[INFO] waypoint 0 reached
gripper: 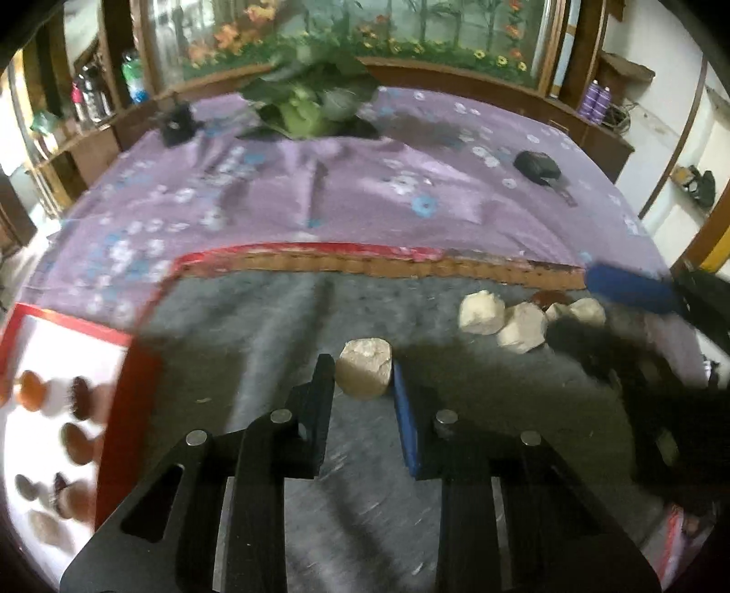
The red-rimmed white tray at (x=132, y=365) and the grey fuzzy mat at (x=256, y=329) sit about 7.4 centimeters from each other.
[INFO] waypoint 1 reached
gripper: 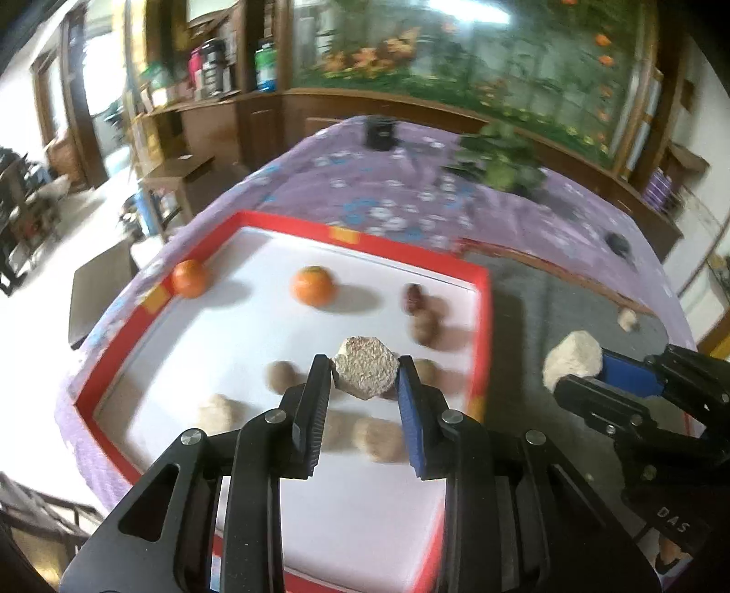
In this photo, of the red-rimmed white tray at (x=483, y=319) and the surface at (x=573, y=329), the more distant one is the surface at (x=573, y=329).
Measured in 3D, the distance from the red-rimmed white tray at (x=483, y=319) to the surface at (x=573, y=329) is 14.0 centimeters.
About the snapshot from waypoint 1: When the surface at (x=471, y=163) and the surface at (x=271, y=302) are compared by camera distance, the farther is the surface at (x=471, y=163).
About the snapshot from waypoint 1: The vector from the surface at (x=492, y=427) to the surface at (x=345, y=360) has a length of 12.9 centimeters.
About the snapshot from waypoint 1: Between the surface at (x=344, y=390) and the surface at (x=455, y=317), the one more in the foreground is the surface at (x=344, y=390).
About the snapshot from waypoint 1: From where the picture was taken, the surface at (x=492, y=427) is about 16.6 centimeters away.
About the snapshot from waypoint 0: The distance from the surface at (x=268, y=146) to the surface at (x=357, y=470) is 32.7 centimeters.
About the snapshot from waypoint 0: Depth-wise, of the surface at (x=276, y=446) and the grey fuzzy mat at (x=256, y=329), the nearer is the surface at (x=276, y=446).
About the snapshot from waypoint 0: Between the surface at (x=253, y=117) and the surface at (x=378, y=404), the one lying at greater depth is the surface at (x=253, y=117).
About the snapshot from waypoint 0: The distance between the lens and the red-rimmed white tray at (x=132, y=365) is 10.5 centimeters.
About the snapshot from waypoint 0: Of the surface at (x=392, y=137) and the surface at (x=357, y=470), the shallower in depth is the surface at (x=357, y=470).
